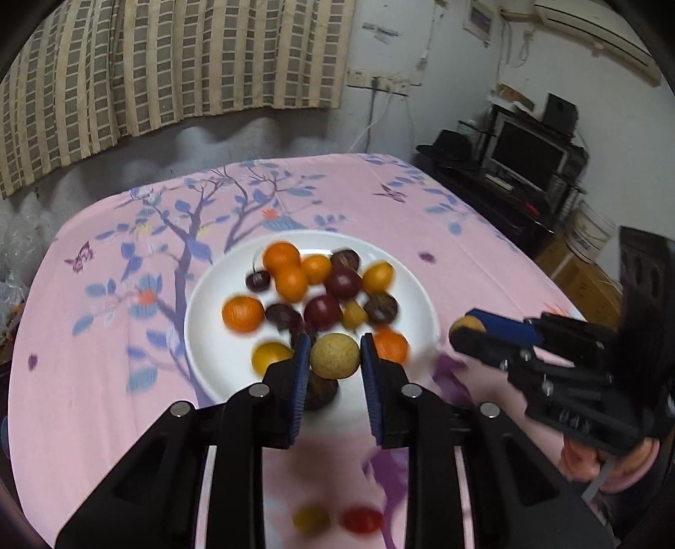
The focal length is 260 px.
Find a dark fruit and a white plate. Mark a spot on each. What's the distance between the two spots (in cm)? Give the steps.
Dark fruit: pixel (322, 311), depth ≈ 24.4 cm
White plate: pixel (219, 353), depth ≈ 22.5 cm
Difference across the image ≈ 10.7 cm
Depth difference = 24.4 − 22.5 = 1.9 cm
Distance = √(difference across the image² + depth difference²) = √(10.7² + 1.9²) = 10.9 cm
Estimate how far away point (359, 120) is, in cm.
99.1
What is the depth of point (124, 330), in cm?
22.3
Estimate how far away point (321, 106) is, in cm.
77.8
